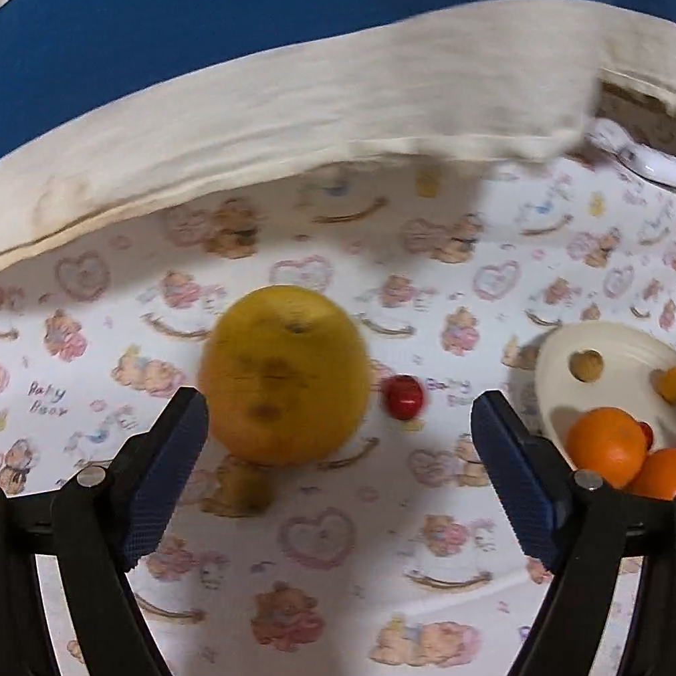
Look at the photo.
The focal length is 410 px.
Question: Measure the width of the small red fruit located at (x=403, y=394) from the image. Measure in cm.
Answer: 2.6 centimetres

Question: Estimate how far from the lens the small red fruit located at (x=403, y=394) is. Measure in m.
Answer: 0.225 metres

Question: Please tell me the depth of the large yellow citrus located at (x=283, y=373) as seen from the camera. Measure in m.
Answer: 0.163 metres

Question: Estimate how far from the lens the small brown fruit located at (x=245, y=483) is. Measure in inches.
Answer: 6.6 inches

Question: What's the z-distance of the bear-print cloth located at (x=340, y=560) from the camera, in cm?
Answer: 15.7 centimetres

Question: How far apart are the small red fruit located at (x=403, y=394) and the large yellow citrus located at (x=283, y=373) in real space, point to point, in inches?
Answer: 3.6 inches

